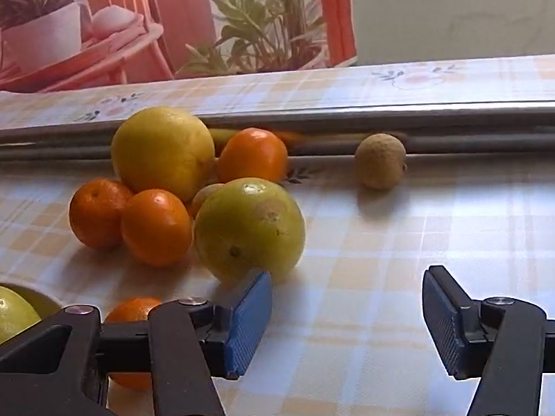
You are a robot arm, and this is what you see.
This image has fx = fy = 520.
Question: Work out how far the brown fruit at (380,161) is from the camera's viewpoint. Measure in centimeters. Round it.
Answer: It's roughly 25 cm from the lens.

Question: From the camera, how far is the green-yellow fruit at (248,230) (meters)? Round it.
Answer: Its depth is about 0.19 m.

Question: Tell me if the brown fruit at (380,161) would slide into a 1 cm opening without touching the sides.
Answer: No

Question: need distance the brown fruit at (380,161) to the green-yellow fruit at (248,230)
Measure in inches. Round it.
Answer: The distance is about 3 in.

